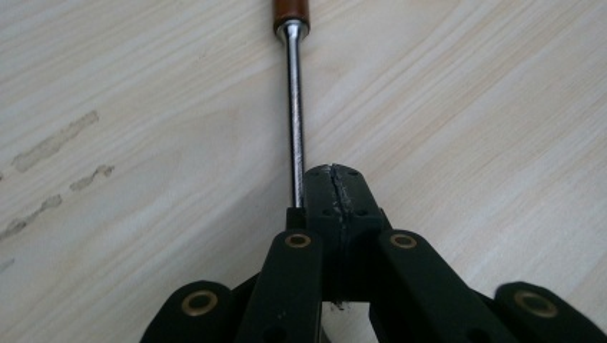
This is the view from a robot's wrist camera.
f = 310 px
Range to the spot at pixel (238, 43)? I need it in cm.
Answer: 15.1 centimeters
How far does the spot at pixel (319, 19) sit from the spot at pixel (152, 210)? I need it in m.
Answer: 0.121 meters
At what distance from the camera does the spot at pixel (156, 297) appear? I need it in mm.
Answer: 119 millimeters
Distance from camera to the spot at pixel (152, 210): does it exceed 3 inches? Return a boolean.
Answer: true
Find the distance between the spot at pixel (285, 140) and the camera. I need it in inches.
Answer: 5.4 inches
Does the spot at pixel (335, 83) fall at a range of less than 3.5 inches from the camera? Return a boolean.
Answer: false
